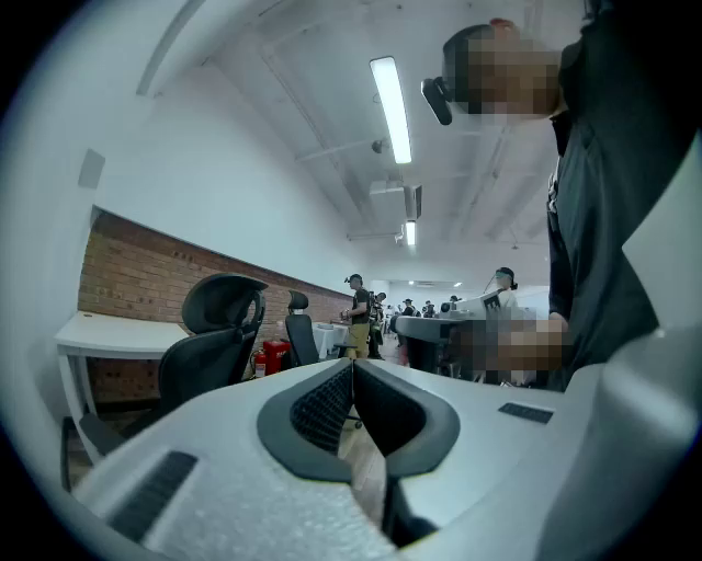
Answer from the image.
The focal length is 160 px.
- What is the distance between the camera and point [241, 316]? No need to be exact.
- about 0.4m
- How far does point [363, 206] lie from the point of view of this shot? No need to be exact.
- about 3.5m
- Report the depth value at point [443, 146]. No need to be exact.
- about 1.9m
- I'm trying to tell which is farther from the camera, point [233, 307] or point [320, 222].
- point [320, 222]
- depth of point [363, 157]
No need to be exact.
- about 2.3m
